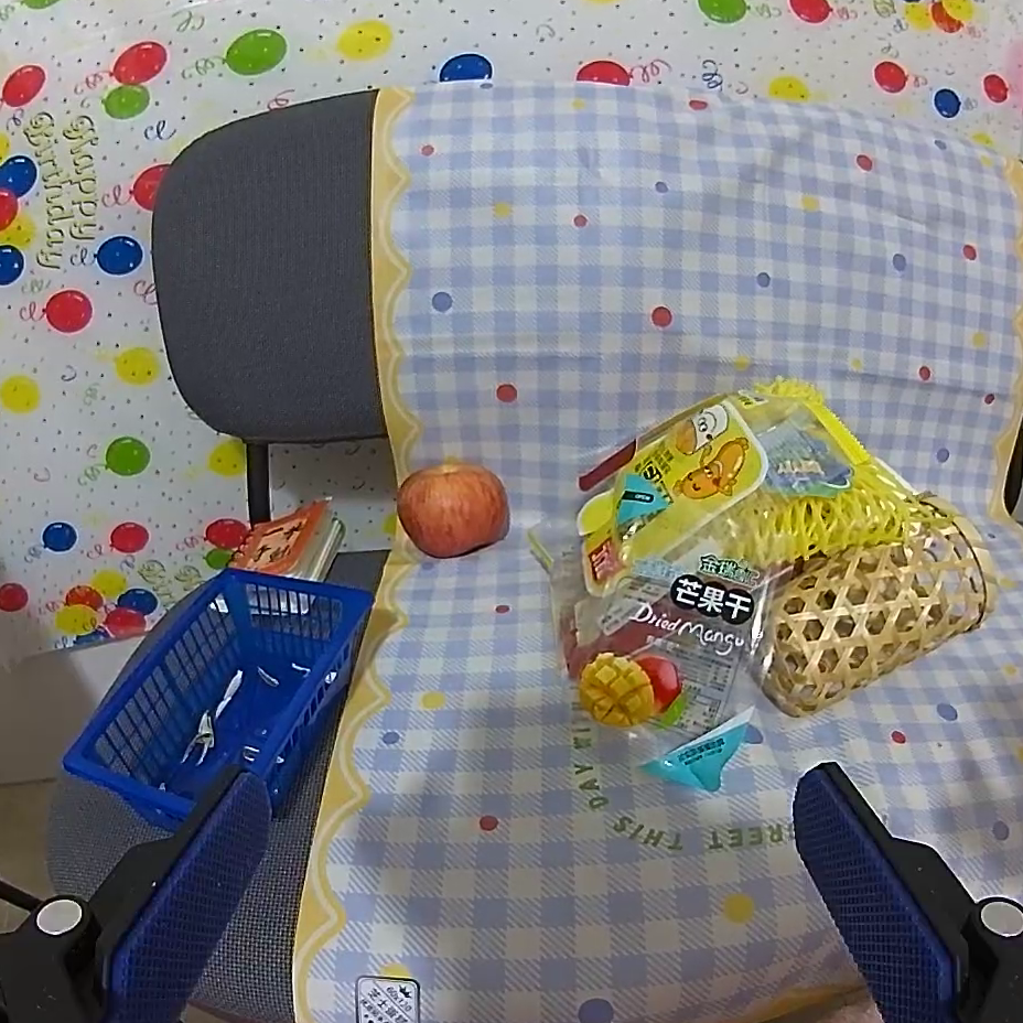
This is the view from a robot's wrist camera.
<question>Of the apple at pixel column 452, row 505 and the blue basket at pixel column 287, row 634, which is a longer way from the camera? Tell me briefly.</question>
<answer>Probably the apple.</answer>
<question>How wide do my fingers need to spread to hold the apple at pixel column 452, row 505? Tell me briefly.</question>
<answer>Just about 82mm.</answer>
